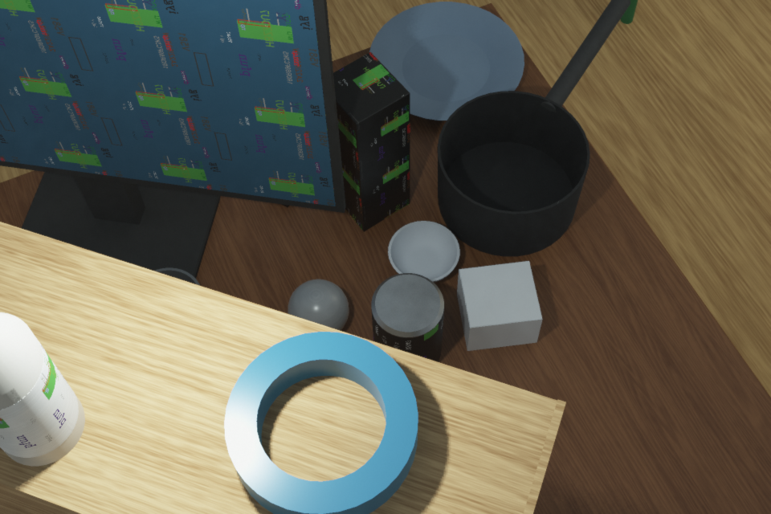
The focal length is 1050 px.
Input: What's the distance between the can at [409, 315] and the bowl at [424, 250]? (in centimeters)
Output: 18
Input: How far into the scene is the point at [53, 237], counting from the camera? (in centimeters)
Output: 123
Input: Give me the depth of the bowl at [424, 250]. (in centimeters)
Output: 122
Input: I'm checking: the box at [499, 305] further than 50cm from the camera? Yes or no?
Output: yes
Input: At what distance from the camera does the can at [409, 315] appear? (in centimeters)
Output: 105
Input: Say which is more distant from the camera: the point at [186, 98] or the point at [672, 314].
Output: point at [672, 314]
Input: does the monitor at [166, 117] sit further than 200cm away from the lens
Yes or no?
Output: no
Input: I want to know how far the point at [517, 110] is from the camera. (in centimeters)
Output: 124
